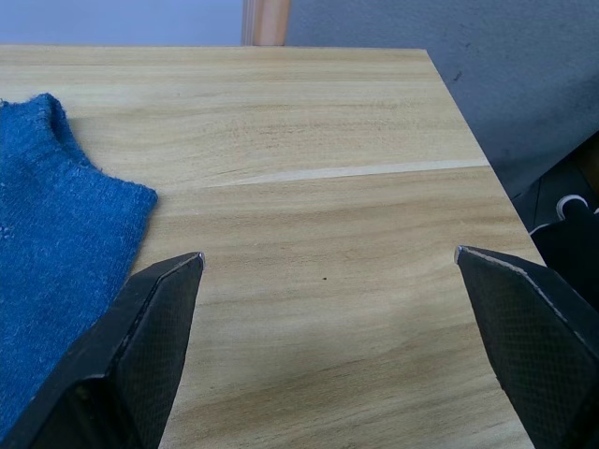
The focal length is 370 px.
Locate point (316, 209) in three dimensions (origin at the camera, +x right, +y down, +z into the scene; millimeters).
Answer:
(8, -6, 166)

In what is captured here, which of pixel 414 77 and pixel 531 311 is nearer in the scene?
pixel 531 311

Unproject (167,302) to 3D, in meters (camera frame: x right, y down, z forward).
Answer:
(-0.028, 0.017, 0.076)

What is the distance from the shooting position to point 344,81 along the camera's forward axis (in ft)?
0.720

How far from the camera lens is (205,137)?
0.181m

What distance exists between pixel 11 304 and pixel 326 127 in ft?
0.510

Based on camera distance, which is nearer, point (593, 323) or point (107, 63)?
point (593, 323)

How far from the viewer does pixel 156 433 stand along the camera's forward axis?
0.072m

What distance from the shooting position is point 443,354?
0.443 ft

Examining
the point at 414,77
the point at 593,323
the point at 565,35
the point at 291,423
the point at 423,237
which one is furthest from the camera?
the point at 565,35

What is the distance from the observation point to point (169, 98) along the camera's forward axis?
192 millimetres

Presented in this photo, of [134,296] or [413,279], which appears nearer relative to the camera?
[134,296]

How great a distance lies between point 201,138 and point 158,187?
36 mm

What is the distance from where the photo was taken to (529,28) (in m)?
0.564

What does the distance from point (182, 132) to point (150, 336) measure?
0.134 m

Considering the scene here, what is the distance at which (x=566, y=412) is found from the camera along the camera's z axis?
0.063 m

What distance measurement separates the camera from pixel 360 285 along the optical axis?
146 millimetres

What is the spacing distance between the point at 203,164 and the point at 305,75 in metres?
0.091

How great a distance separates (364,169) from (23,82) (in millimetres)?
176

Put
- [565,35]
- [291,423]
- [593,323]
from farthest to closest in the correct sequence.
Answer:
[565,35]
[291,423]
[593,323]

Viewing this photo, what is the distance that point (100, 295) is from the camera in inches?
4.84

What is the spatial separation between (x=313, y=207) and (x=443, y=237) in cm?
6.2

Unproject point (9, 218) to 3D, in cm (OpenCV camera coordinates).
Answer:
(-10.6, -0.1, 13.0)
